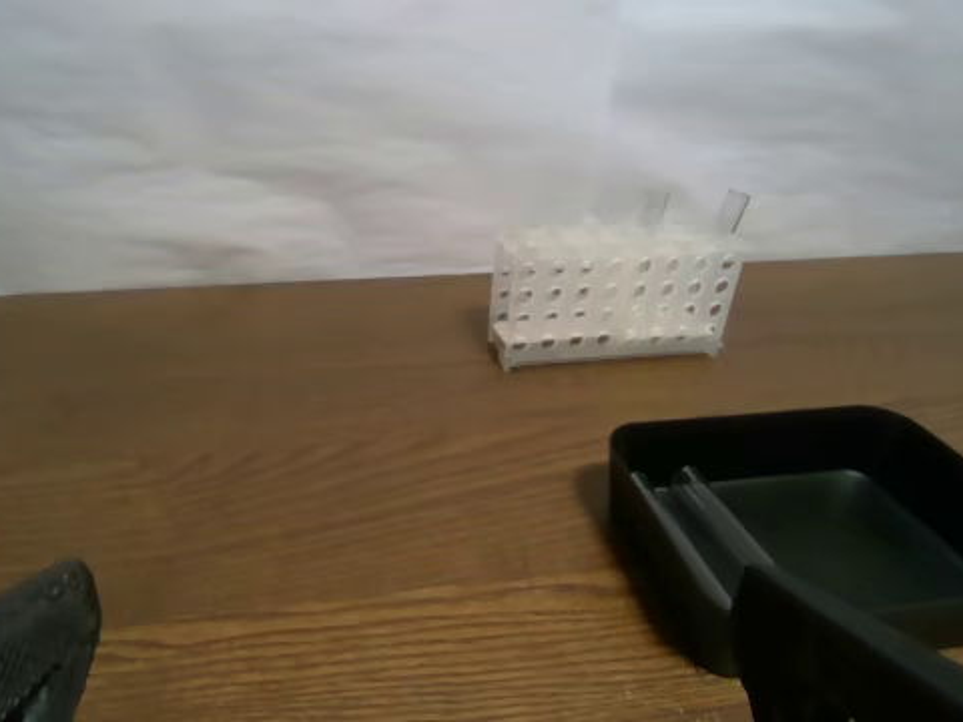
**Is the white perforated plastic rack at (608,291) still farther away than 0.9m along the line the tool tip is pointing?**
No.

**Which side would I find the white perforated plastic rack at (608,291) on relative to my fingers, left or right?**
right

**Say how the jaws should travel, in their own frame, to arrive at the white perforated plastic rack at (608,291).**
Right: 0.133m, down: 0.088m, forward: 0.377m.

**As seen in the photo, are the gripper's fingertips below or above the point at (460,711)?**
Above.

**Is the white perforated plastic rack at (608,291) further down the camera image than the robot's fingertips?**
No.

